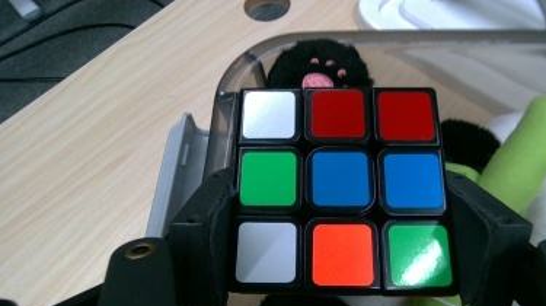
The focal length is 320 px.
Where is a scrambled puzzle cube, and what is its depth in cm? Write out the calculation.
Pixel: (339, 187)
Edges: (238, 190), (444, 190)
Size in pixels = 444 - 238 = 206 px
Physical size: about 5.7 cm
Depth = focal length * physical size / size in pixels = 320 * 5.7 / 206 = 8.9 cm
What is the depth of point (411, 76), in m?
0.151
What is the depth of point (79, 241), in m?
0.240
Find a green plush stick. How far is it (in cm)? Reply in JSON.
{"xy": [530, 146], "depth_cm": 10.8}
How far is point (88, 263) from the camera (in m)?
0.234
